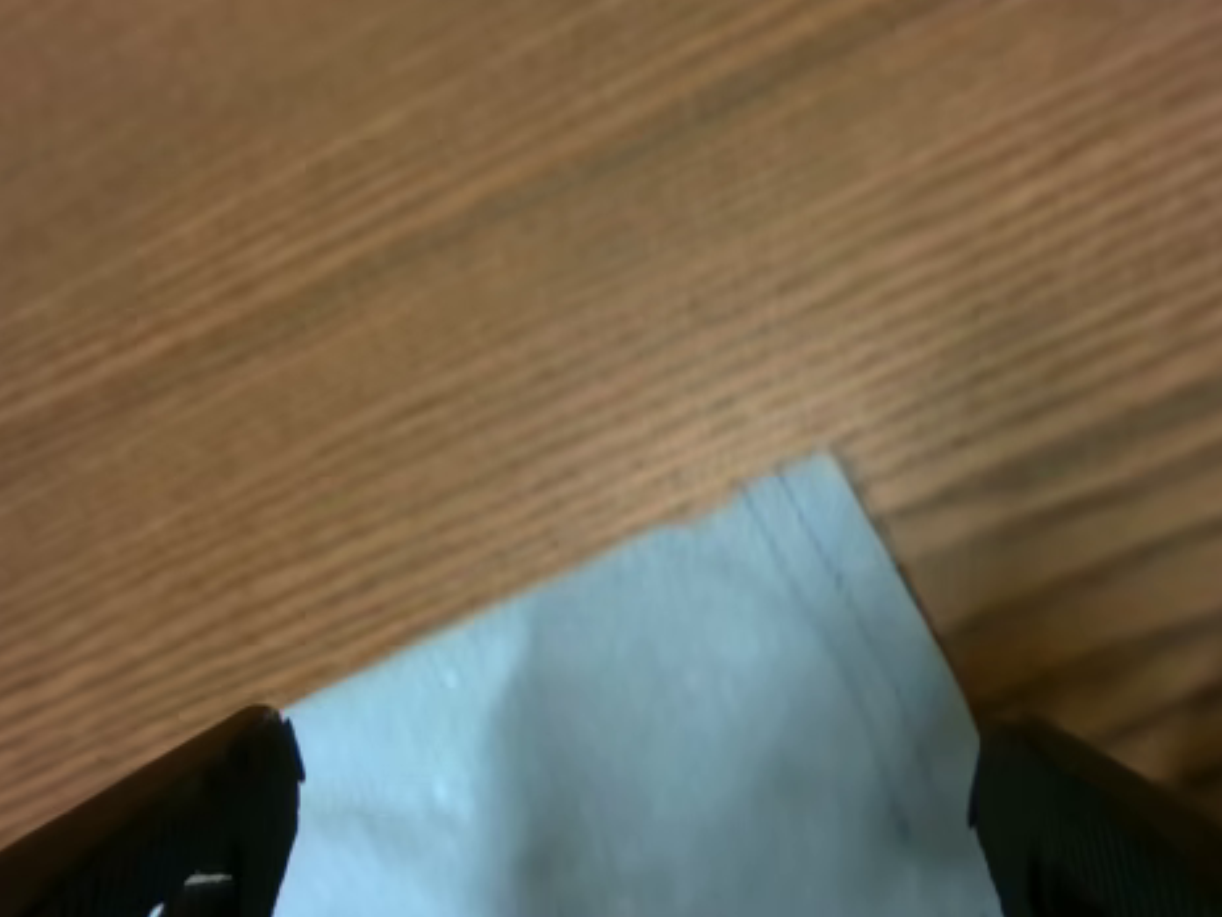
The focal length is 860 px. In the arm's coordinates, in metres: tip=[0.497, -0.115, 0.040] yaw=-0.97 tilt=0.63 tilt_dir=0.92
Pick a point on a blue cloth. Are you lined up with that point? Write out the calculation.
Blue cloth: pixel (670, 747)
Going straight down, the gripper lands at: (700, 703)
Error right in the image ≈ -0.006 m
Error up in the image ≈ -0.007 m
Image right, in the arm's axes = (cos(yaw), sin(yaw)) = (cos(-0.97), sin(-0.97)) = (0.565, -0.825)
Image up, in the arm's axes = (-sin(yaw), cos(yaw)) = (0.825, 0.565)
Move = error right * image right + error up * image up = -0.006 * (0.565, -0.825) + (-0.007) * (0.825, 0.565) = (-0.009, 0.001) m
New position = tip + move = (0.497, -0.115) + (-0.009, 0.001) = (0.488, -0.114) m
Length of the move = sqrt((-0.009)^2 + 0.001^2) = 0.009 m
Lined up (within 0.02 m)? 0.009 < 0.02, so yes
